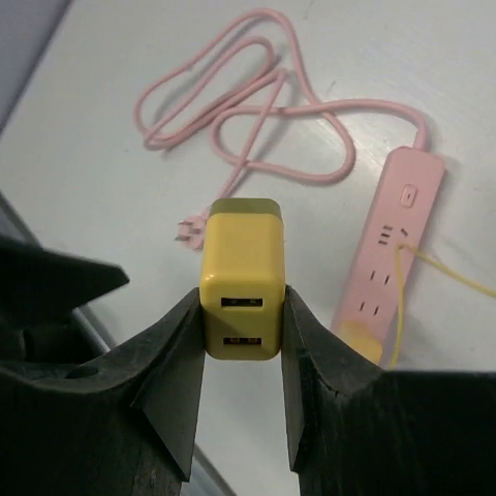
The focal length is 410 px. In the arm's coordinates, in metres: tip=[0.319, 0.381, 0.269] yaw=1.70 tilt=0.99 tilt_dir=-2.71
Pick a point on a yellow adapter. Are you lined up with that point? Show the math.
Yellow adapter: at (242, 281)
Where the gripper would land if it went straight down: (243, 296)
Gap right in the picture ≈ 0.012 m
Gap up in the picture ≈ 0.007 m
Picture right, in the arm's axes = (cos(yaw), sin(yaw)) = (cos(1.70), sin(1.70)) = (-0.129, 0.992)
Picture up, in the arm's axes = (-sin(yaw), cos(yaw)) = (-0.992, -0.129)
Move = gap right * picture right + gap up * picture up = 0.012 * (-0.129, 0.992) + 0.007 * (-0.992, -0.129) = (-0.008, 0.011) m
Goal = tip + move = (0.319, 0.381) + (-0.008, 0.011) = (0.311, 0.392) m
Length of the move = sqrt((-0.008)^2 + 0.011^2) = 0.014 m
Lined up (within 0.02 m)? 0.014 < 0.02, so yes
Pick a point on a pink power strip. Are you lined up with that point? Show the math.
Pink power strip: at (411, 176)
Where the gripper would land if it went straight down: (243, 296)
Gap right in the picture ≈ 0.042 m
Gap up in the picture ≈ 0.083 m
Picture right, in the arm's axes = (cos(yaw), sin(yaw)) = (cos(1.70), sin(1.70)) = (-0.129, 0.992)
Picture up, in the arm's axes = (-sin(yaw), cos(yaw)) = (-0.992, -0.129)
Move = gap right * picture right + gap up * picture up = 0.042 * (-0.129, 0.992) + 0.083 * (-0.992, -0.129) = (-0.088, 0.031) m
Goal = tip + move = (0.319, 0.381) + (-0.088, 0.031) = (0.231, 0.412) m
Length of the move = sqrt((-0.088)^2 + 0.031^2) = 0.093 m
Lined up (within 0.02 m)? 0.093 >= 0.02, so no
